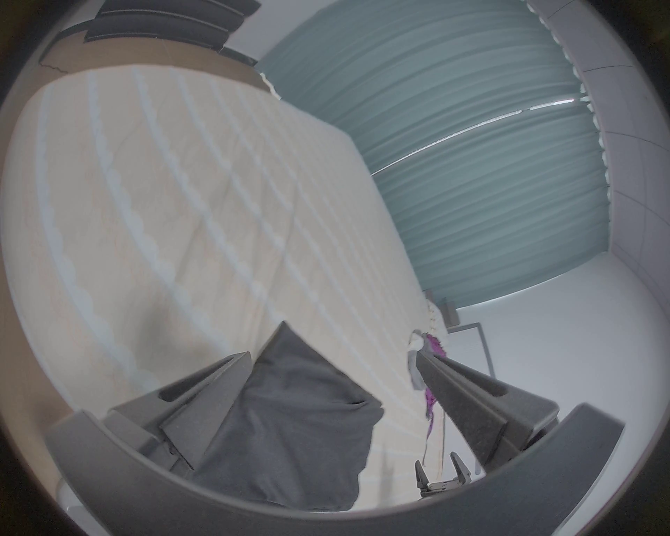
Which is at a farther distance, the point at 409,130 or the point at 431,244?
the point at 431,244

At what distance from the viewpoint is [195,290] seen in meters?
0.150

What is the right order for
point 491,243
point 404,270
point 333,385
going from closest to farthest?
1. point 333,385
2. point 404,270
3. point 491,243

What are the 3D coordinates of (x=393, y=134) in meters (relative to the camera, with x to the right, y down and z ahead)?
(0.471, -1.069, 1.205)

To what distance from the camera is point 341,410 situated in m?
0.236

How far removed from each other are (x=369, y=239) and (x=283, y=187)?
406 millimetres

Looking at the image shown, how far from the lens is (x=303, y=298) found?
0.911ft

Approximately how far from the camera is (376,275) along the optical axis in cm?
58.9

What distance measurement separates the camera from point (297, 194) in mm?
345

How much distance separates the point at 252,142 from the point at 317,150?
0.978 ft

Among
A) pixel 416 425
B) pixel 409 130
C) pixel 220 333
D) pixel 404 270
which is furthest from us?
pixel 409 130

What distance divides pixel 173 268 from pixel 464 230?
184.6cm

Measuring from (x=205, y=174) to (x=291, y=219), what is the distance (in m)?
0.155

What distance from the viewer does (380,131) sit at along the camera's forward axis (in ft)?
3.998

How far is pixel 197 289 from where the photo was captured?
0.496ft

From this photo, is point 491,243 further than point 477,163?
Yes

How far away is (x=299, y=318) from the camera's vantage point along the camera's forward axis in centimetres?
25.8

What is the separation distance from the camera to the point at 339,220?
18.78 inches

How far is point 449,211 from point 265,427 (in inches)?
68.78

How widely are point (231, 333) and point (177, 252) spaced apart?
98 mm

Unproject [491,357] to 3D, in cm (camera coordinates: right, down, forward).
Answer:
(132.5, 75.6, 112.7)

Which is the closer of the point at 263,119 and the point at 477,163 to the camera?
the point at 263,119

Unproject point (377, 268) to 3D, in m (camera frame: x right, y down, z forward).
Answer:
(0.150, 0.001, 0.621)
